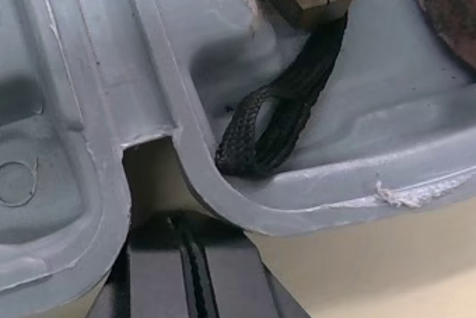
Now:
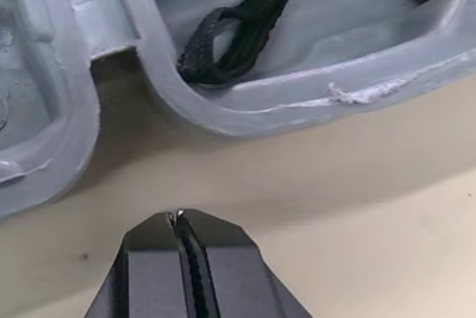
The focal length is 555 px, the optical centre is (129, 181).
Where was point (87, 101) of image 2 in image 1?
[118, 196]
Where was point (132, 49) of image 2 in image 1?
[167, 138]
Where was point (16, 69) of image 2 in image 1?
[46, 138]
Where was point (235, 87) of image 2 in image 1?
[275, 179]
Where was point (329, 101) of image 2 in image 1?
[376, 201]
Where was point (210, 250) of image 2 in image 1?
on the gripper
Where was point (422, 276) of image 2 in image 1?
out of view
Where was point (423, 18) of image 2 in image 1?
out of view
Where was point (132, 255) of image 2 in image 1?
on the gripper
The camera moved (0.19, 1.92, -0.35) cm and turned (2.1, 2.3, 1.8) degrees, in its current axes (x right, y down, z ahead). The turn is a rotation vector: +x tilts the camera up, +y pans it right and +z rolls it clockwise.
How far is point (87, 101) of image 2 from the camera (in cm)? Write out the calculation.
In image 1: (118, 196)
Lens distortion: small
With the camera's turn undone = (118, 196) rotated by (-2.1, -2.3, -1.8) degrees = (96, 217)
Disparity in y = 217 - 101 = 116 px
Pixels from centre = 217 - 181 = 36 px
Depth = (focal length × move down - pixels from centre × move ahead) / disparity = (555 × 1.92 - 36 × (-0.35)) / 116 = (1065.6 - (-12.6)) / 116 = 1078.2 / 116 = 9.3 cm
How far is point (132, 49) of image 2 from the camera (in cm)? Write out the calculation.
In image 1: (167, 138)
Lens distortion: small
With the camera's turn undone = (167, 138) rotated by (-2.1, -2.3, -1.8) degrees = (144, 158)
Disparity in y = 158 - 49 = 109 px
Pixels from centre = 158 - 181 = -23 px
Depth = (focal length × move down - pixels from centre × move ahead) / disparity = (555 × 1.92 - (-23) × (-0.35)) / 109 = (1065.6 - 8.05) / 109 = 1057.55 / 109 = 9.7 cm
